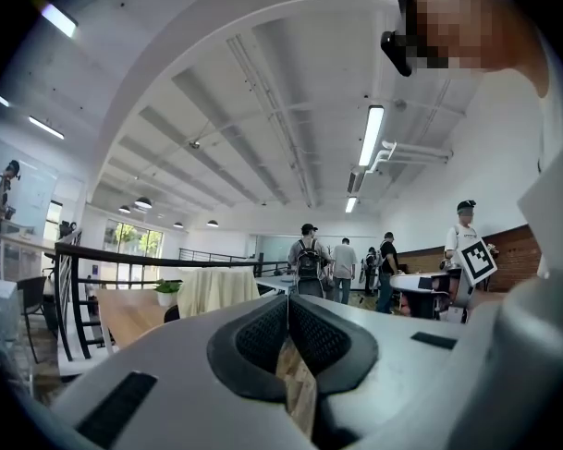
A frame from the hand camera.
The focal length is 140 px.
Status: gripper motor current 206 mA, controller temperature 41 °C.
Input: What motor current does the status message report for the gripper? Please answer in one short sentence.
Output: The reported gripper motor current is 206 mA.
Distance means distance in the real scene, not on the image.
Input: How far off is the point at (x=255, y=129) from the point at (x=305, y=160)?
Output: 138 centimeters
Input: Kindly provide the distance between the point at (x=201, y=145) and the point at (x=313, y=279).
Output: 417 centimeters
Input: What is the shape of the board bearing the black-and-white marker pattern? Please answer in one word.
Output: Square
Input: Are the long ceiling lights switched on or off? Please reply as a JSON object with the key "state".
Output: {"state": "on"}
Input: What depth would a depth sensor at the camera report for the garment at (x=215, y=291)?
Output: 48 centimeters
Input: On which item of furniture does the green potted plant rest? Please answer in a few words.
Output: On the wooden table
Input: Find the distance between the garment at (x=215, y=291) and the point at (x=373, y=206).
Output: 634 centimeters
